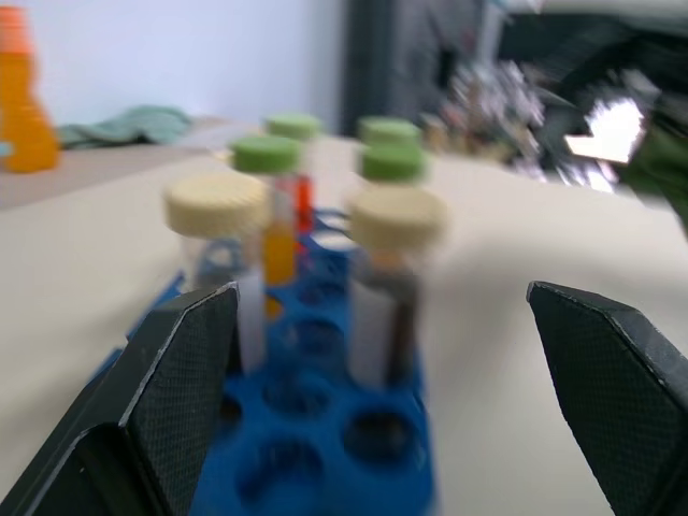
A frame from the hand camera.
### Checking: how far is pixel (395, 282) from my camera right now? Give it in cm. Use a full sentence.
From the look of it, pixel (395, 282) is 15 centimetres from the camera.

### How far does pixel (354, 386) lie from the point of view of this shot? Give it in cm. Use a full sentence.
Relative to the camera, pixel (354, 386) sits at a depth of 17 centimetres.

### How far does pixel (120, 360) lie from the point of view of this shot? Give it in cm. Use a full sentence.
Pixel (120, 360) sits 6 centimetres from the camera.

### Note to self: check how much farther pixel (184, 192) is from the camera than pixel (108, 374). Give it in cm. Use a full sentence.
The front-to-back separation from pixel (108, 374) back to pixel (184, 192) is 8 centimetres.

### What depth does the camera see pixel (260, 468) at? Give it in cm. Use a full sentence.
Measured from the camera, pixel (260, 468) is 14 centimetres away.

### is the camera less than 43 centimetres away from pixel (332, 373)
Yes.

